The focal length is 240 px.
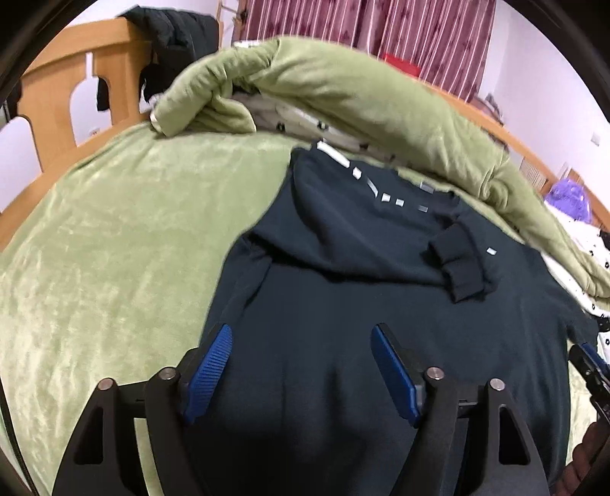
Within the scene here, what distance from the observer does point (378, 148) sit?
18.40 inches

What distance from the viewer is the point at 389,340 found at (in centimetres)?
8.7

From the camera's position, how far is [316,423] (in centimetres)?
13.7

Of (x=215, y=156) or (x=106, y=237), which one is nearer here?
(x=106, y=237)

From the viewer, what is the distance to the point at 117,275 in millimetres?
192

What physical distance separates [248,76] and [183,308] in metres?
0.513

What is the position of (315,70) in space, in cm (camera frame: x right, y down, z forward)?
(2.9, -40.7, 36.2)

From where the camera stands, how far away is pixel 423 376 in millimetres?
63

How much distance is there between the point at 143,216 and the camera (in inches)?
10.04

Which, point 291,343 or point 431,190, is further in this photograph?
point 431,190

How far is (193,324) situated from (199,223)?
132 mm

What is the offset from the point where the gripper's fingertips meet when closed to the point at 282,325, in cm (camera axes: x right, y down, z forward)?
(-1.5, 1.4, 5.5)

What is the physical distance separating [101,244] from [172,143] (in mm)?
329

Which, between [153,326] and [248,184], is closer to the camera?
[153,326]

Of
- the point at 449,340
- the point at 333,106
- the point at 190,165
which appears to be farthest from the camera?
the point at 333,106

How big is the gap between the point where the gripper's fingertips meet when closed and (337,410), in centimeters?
7.7

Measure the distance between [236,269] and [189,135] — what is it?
1.493 feet

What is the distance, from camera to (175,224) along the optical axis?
25.2 centimetres

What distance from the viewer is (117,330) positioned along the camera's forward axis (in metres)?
0.155

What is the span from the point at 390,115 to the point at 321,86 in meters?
0.156

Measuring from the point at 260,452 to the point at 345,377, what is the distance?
86 mm

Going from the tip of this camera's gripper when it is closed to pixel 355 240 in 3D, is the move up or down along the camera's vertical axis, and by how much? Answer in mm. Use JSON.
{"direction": "up", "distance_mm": 60}

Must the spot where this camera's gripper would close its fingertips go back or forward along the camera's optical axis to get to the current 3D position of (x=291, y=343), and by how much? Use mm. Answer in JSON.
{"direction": "forward", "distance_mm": 45}

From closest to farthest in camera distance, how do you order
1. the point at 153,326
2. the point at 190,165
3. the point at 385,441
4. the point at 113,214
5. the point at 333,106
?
1. the point at 385,441
2. the point at 153,326
3. the point at 113,214
4. the point at 190,165
5. the point at 333,106

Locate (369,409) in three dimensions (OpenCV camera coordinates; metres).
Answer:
(0.052, 0.110, 0.149)

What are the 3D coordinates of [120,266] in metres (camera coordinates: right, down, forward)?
(-0.198, 0.000, 0.200)

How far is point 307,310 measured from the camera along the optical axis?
0.197m
